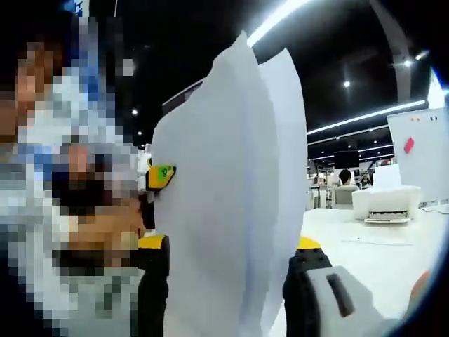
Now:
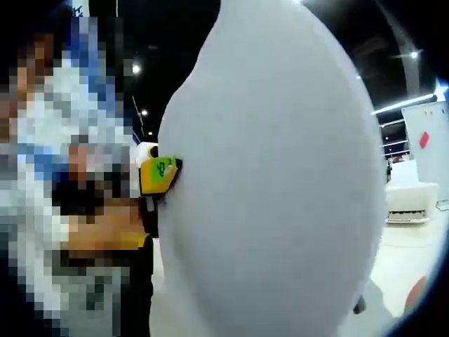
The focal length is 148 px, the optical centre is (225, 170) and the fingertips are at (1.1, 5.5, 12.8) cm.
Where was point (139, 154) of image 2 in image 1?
[142, 161]
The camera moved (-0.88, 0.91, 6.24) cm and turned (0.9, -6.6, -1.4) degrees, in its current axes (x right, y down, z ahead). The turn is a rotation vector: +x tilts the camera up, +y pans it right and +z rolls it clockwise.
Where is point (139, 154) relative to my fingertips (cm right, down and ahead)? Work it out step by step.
Match in image 1: (142, 161)
Lens distortion: too large to triangulate
Depth: about 19.3 cm
Right of the camera: about -12.7 cm
Down from the camera: about -2.5 cm
From the fingertips = (right, down, depth) - fingertips = (-12.7, -2.5, 19.3) - (1.1, 5.5, 12.8) = (-13.8, -8.0, 6.5) cm
Would the fingertips close on that exact spot? no
